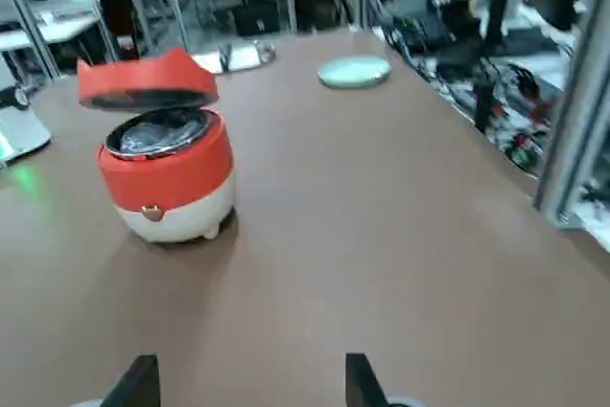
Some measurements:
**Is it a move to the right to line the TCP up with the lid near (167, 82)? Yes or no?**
No

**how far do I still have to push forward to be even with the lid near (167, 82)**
332 mm

